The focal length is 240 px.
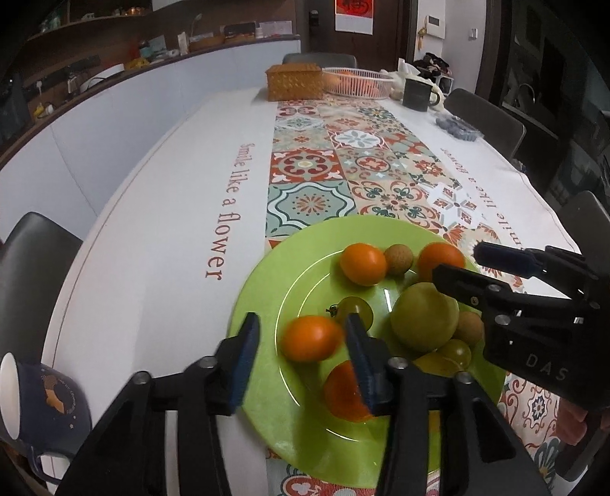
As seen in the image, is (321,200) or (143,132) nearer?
(321,200)

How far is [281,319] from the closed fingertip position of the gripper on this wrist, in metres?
0.04

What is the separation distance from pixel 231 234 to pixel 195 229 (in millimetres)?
47

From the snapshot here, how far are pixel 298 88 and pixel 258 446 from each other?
719mm

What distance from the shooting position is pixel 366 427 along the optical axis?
0.12 meters

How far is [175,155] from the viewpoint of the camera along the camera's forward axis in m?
0.36

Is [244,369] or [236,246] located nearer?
[244,369]

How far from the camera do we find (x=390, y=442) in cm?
4.5

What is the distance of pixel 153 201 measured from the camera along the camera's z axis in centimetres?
27.9

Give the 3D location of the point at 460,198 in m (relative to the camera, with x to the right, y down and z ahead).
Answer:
(0.224, -0.087, 0.269)

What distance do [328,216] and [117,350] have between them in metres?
0.25

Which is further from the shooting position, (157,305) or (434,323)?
(157,305)

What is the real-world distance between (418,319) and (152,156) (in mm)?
525

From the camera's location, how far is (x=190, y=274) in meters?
0.20

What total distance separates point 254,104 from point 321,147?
36.1 cm

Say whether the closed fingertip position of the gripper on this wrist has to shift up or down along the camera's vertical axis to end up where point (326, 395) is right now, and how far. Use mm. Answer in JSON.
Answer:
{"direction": "down", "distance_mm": 42}

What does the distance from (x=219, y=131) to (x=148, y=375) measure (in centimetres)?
49.0

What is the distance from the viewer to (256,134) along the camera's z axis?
0.39m

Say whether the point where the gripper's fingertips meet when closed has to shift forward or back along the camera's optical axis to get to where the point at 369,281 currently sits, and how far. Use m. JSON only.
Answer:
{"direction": "forward", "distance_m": 0.040}

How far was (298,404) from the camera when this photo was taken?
0.415 ft

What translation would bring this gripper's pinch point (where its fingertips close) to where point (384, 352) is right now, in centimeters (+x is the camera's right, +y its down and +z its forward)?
(3.3, 0.3, -4.5)

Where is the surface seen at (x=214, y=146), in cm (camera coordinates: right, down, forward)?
(-16.0, -20.6, 37.1)

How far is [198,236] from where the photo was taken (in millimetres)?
231

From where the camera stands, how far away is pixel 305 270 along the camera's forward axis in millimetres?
185

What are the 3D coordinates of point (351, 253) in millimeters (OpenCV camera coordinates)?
(37, -4, 174)

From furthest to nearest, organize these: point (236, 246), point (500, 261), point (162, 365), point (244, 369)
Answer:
point (236, 246) → point (162, 365) → point (500, 261) → point (244, 369)

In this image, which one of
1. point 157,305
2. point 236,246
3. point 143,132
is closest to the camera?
point 157,305
